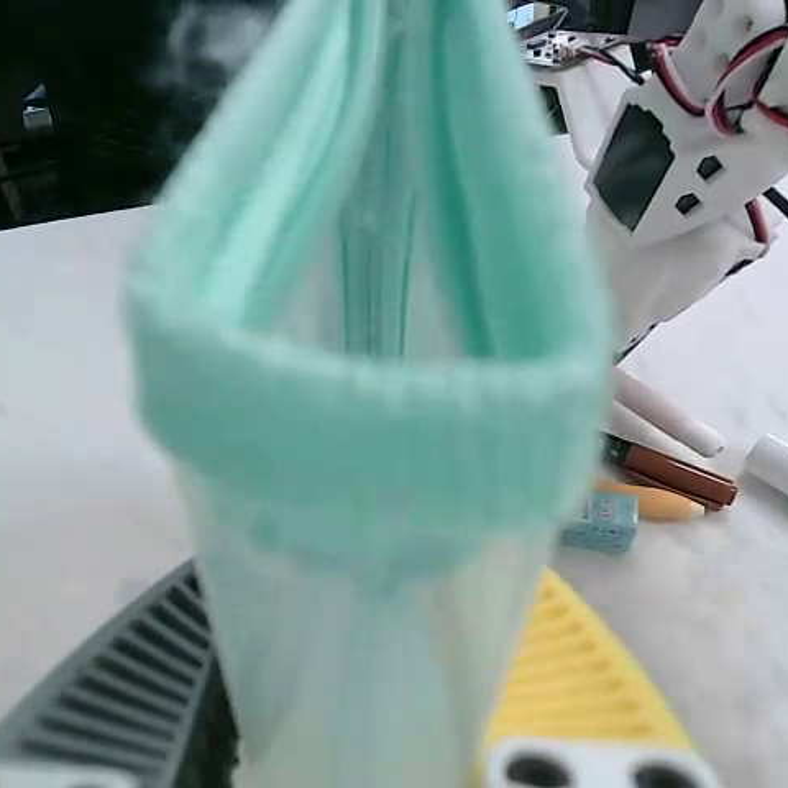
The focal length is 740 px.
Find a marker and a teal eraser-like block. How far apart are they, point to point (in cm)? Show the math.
Marker: at (657, 504), depth ≈ 28.3 cm
Teal eraser-like block: at (606, 526), depth ≈ 26.9 cm
Difference across the image ≈ 2.5 cm
Depth difference = 28.3 − 26.9 = 1.4 cm
Distance = √(difference across the image² + depth difference²) = √(2.5² + 1.4²) = 2.9 cm
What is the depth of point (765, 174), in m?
0.220
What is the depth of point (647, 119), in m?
0.233
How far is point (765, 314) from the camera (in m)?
0.369
